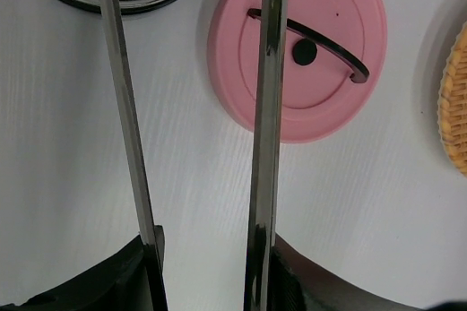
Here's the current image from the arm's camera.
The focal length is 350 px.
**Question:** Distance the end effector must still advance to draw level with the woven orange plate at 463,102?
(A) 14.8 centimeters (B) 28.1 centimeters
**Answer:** A

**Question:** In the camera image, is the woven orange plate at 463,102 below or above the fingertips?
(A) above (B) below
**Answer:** A

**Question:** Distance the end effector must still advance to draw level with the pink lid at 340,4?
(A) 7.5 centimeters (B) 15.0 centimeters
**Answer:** B

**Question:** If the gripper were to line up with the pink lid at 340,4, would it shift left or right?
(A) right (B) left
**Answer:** A

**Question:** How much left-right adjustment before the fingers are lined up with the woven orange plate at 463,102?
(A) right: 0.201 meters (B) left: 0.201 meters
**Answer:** A

